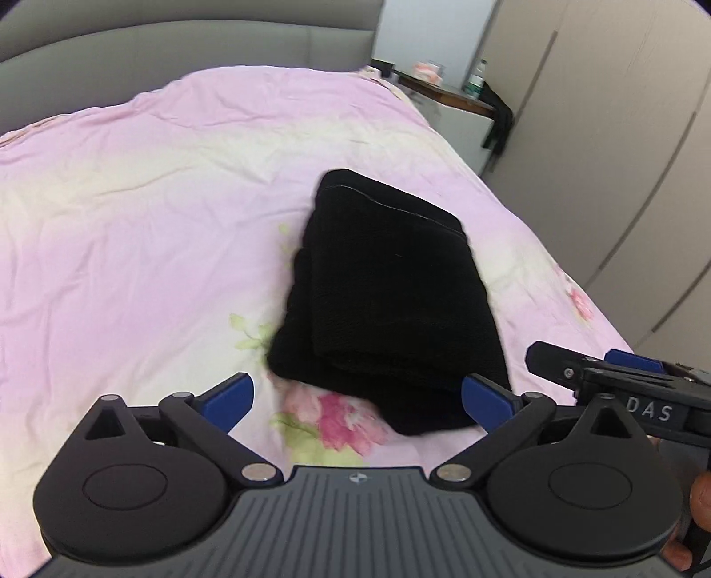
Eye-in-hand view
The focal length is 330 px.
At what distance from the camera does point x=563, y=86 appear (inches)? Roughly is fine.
48
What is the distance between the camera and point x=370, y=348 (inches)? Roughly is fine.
10
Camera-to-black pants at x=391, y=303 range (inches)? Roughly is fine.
11
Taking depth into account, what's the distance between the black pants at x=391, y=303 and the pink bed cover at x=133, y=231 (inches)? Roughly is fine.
15
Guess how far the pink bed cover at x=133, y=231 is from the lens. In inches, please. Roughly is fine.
15
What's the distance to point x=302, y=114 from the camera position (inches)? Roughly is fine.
27
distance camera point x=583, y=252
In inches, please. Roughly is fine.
58
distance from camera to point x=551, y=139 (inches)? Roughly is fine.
55
